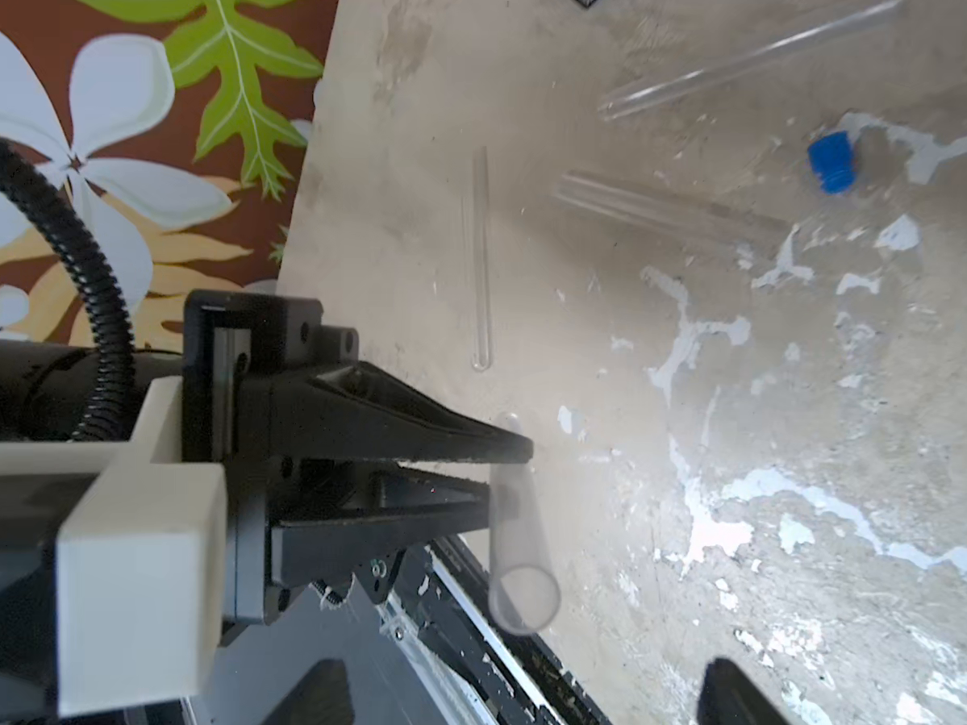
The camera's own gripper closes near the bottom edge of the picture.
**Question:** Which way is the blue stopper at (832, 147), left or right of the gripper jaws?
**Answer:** right

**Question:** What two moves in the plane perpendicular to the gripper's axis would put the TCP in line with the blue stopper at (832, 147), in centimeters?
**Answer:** right 13.0 cm and up 6.8 cm

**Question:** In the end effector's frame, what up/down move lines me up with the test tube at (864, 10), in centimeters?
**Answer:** up 11.8 cm

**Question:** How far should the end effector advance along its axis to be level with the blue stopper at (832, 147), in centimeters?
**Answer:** 18.5 cm

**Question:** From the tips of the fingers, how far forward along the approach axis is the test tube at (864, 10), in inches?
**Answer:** 8.4 in

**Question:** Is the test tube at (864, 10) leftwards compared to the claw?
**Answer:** no

